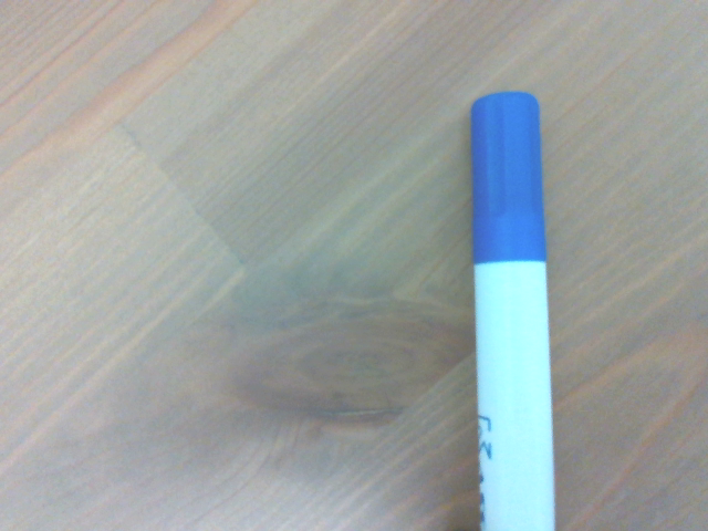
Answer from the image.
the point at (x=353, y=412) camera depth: 156 millimetres
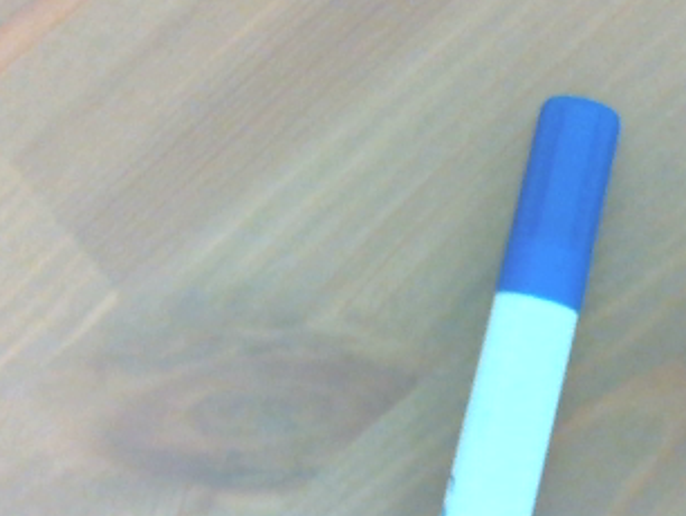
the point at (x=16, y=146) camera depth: 267 millimetres
